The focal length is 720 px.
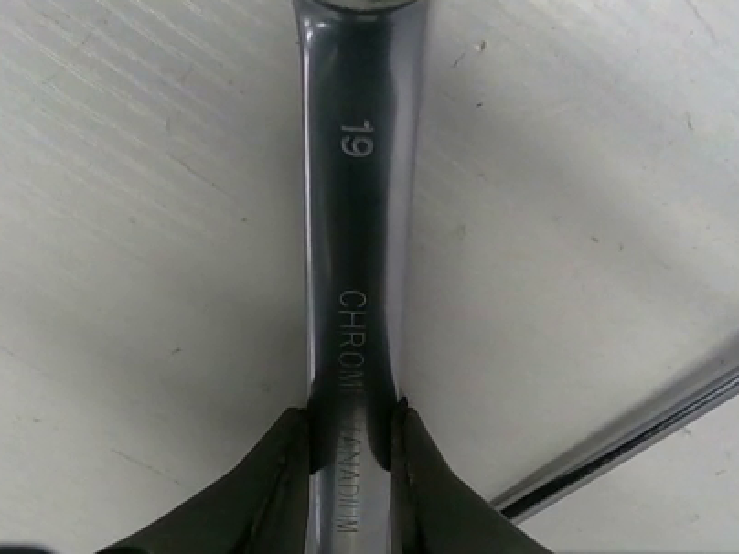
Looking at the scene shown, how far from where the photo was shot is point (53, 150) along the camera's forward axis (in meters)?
0.126

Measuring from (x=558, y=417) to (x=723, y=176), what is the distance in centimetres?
5.6

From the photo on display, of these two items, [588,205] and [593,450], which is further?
[593,450]

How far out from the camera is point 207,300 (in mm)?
137

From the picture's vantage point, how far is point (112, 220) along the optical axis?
0.131 meters

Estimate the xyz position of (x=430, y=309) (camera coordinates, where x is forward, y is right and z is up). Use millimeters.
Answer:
(137, 12, -6)

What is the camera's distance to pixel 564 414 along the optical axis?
0.146 metres

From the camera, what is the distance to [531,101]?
12.2 centimetres

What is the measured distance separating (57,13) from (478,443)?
0.110 meters

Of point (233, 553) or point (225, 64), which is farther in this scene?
point (225, 64)

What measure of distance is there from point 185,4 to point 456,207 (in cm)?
5.5

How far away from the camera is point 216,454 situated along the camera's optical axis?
15.1 centimetres

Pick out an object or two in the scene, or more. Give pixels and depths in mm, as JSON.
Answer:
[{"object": "slim metal shaft", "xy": [717, 390], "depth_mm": 142}, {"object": "wrench", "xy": [355, 262], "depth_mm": 126}]

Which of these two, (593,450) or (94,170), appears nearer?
(94,170)

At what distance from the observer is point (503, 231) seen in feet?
0.429

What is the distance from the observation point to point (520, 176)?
0.416 ft

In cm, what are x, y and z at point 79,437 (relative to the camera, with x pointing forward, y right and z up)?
(15.0, -6.1, -3.4)

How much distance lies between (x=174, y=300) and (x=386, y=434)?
0.161 ft
